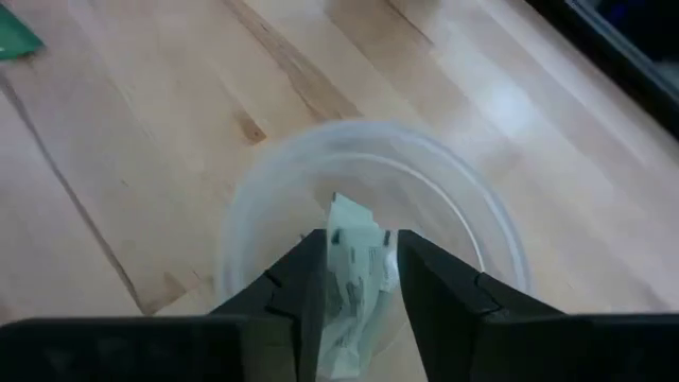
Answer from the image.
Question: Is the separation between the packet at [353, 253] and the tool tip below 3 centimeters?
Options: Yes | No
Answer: Yes

